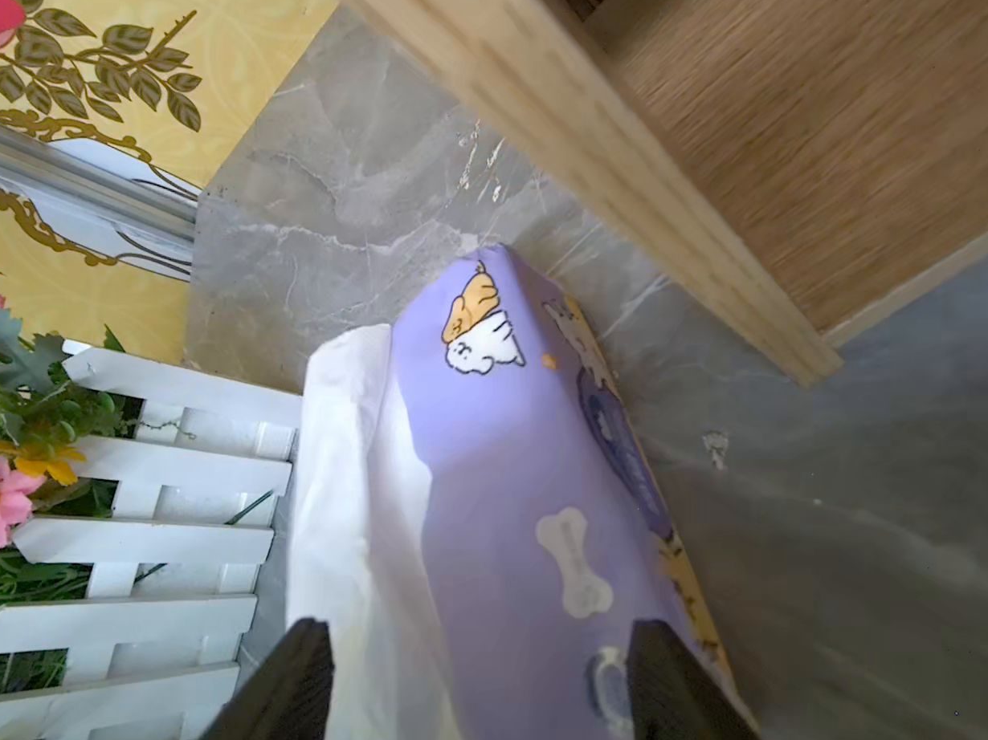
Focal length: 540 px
Operator: L/R offset to the white-fenced flower pot at (149, 523) from the tips? Reply in plain English.
Robot: Roughly 0.161 m left.
Operator: Quick check: fingertips to the white-fenced flower pot at (149, 523), along the approach axis, how far? Reply in plain English.
Robot: 0.139 m along the approach axis.
